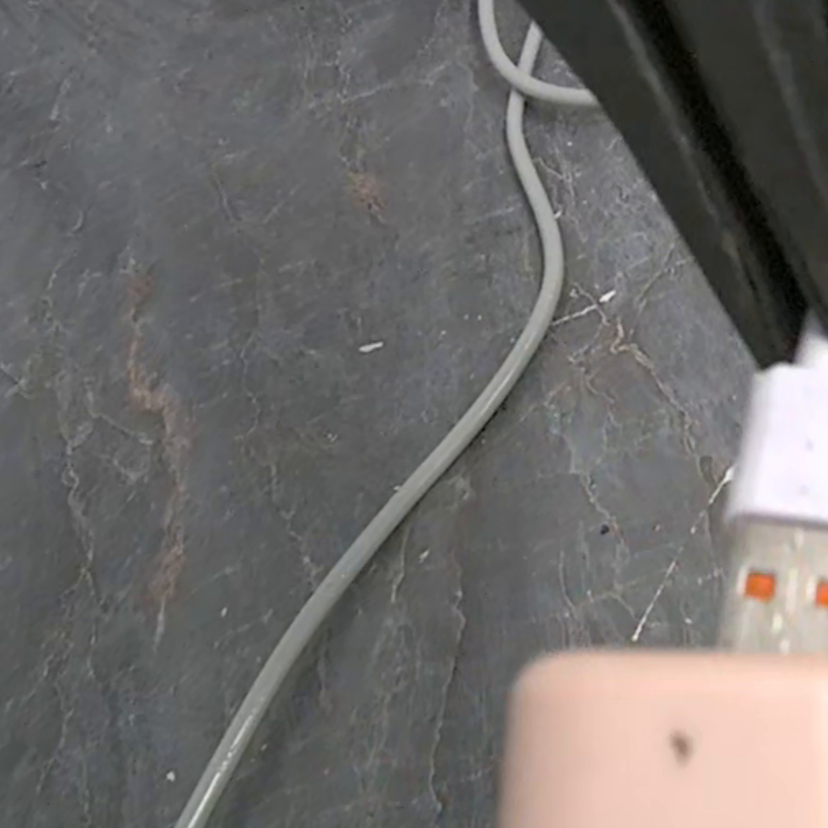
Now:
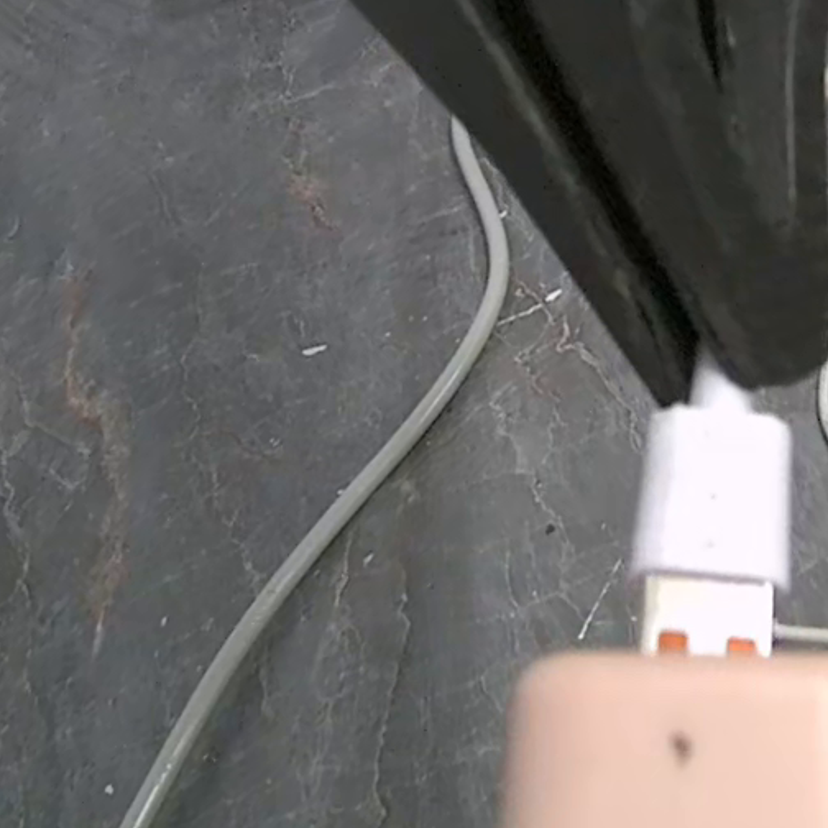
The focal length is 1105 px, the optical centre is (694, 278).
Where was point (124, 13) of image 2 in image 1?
[184, 12]
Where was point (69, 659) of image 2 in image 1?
[132, 647]
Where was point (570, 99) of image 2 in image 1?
moved
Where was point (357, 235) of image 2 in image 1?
[413, 234]
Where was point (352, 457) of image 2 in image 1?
[408, 454]
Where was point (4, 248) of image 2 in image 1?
[68, 242]
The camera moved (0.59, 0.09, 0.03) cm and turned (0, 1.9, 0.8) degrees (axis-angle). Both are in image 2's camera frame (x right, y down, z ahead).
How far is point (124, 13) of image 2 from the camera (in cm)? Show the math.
Same point in image 1: (184, 12)
Lens distortion: small, but non-square pixels can throw off triangulation
Depth by eye ≈ 57.7 cm
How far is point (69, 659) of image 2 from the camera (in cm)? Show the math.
Same point in image 1: (132, 647)
Lens distortion: small, but non-square pixels can throw off triangulation
Depth by eye ≈ 33.8 cm
